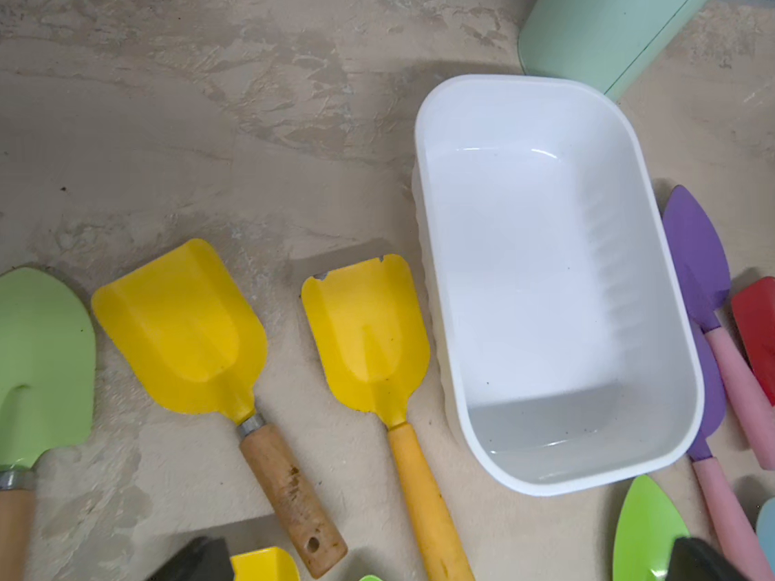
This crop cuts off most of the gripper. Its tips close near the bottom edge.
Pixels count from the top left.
If the gripper moves 4 in in the direction it points, is it still short of the yellow shovel at (364,312), or not?
A) Yes
B) No
Answer:
A) Yes
how far ahead of the gripper tips is the white storage box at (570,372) along its axis
A) 4.5 in
B) 29.6 in
C) 15.8 in
D) 8.5 in
Answer:
D) 8.5 in
The red shovel at (763,314), left or right of the fingertips, and how much?
A) left 10.3 in
B) right 10.3 in
Answer:
B) right 10.3 in
What distance along the pointing axis separates the jaws from the red shovel at (763,314)?
A) 6.8 in
B) 10.8 in
C) 4.3 in
D) 17.2 in
Answer:
B) 10.8 in
